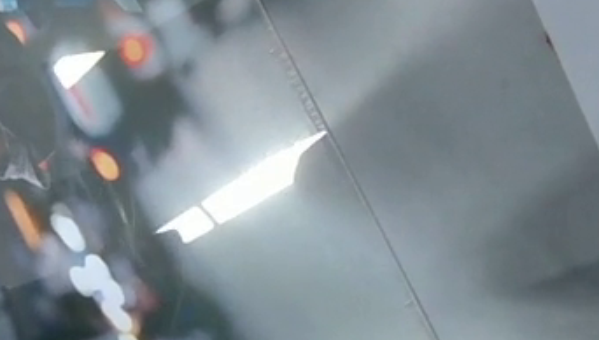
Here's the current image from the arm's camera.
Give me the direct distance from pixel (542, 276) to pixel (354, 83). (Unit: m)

about 0.054 m

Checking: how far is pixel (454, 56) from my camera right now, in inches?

about 6.0 in

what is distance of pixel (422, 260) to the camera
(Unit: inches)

about 6.6 in

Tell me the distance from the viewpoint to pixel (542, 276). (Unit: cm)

about 15.8 cm

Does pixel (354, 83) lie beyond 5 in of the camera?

yes

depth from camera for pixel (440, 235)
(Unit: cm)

about 16.5 cm

